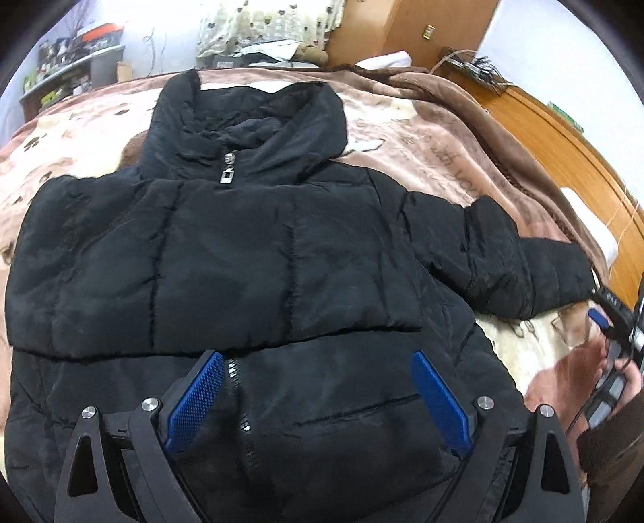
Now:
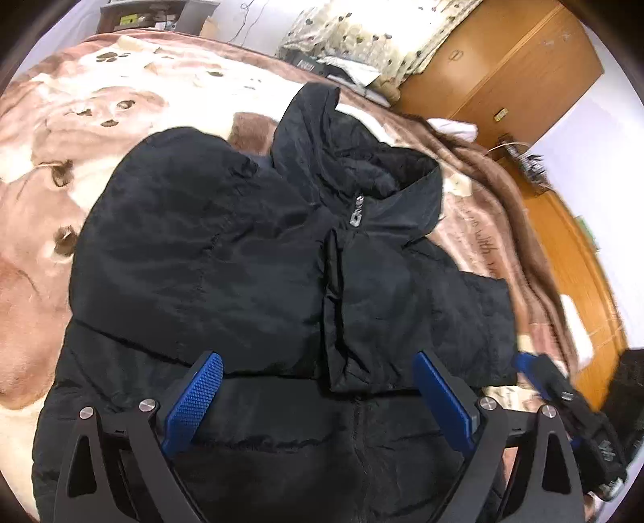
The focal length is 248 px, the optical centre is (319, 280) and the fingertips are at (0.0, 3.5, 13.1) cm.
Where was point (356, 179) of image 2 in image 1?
[232, 140]
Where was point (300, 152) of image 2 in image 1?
[155, 143]
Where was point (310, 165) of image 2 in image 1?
[165, 149]
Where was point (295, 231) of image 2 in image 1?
[124, 214]
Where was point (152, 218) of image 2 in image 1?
[31, 258]
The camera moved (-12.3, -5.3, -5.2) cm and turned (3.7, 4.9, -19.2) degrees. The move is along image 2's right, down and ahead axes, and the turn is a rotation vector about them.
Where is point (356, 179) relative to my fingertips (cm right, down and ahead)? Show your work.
Match in image 1: (232, 140)
Lens distortion: too large to triangulate
Estimated depth ≈ 31.9 cm
Right of the camera ≈ 5.2 cm
Down from the camera ≈ -14.0 cm
From the fingertips = (right, down, depth) - fingertips = (5.2, -14.0, 31.9) - (0.0, 3.5, 13.1) = (5.2, -17.5, 18.8) cm
Would the fingertips close on that exact spot? no
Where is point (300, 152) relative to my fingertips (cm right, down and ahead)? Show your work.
Match in image 1: (155, 143)
Lens distortion: too large to triangulate
Estimated depth ≈ 26.0 cm
Right of the camera ≈ -2.2 cm
Down from the camera ≈ -15.0 cm
From the fingertips = (right, down, depth) - fingertips = (-2.2, -15.0, 26.0) - (0.0, 3.5, 13.1) = (-2.2, -18.5, 12.9) cm
Would the fingertips close on that exact spot? no
